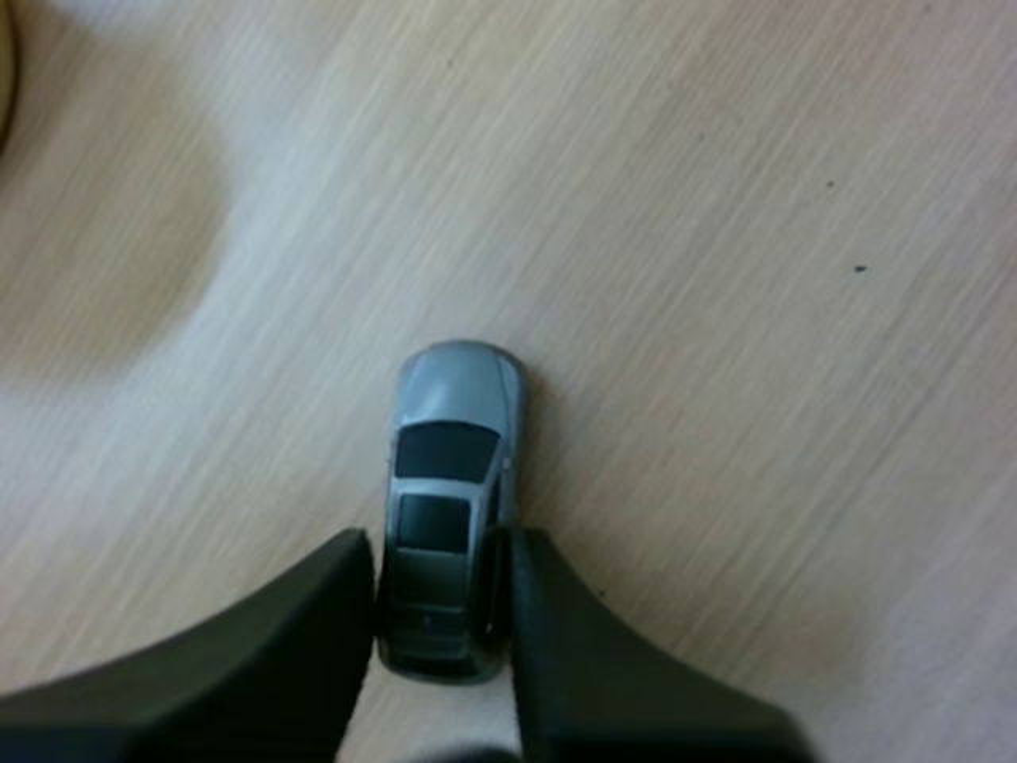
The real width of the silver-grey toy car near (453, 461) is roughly 2.5 centimetres.
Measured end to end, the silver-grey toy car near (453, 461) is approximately 6.2 centimetres.
